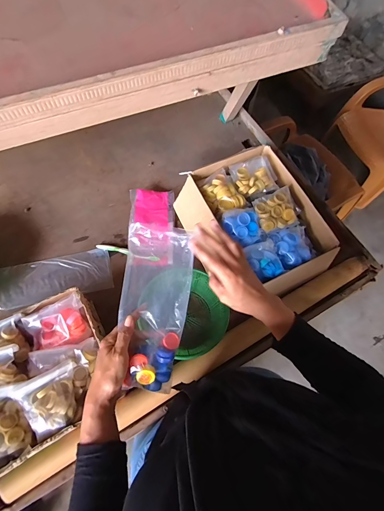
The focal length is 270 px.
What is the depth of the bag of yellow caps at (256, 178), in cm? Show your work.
Edge pixels: (235, 185), (272, 169)
Actual size ≈ 11.2 cm
Apparent size = √((272 - 235)² + (185 - 169)²) = 40 px
Distance = focal length · actual size / apparent size = 270 · 11.2 / 40 = 75.6 cm
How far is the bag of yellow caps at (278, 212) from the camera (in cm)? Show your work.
Edge pixels: (258, 218), (294, 202)
Actual size ≈ 10.4 cm
Apparent size = √((294 - 258)² + (218 - 202)²) = 39 px
Distance = focal length · actual size / apparent size = 270 · 10.4 / 39 = 72.0 cm
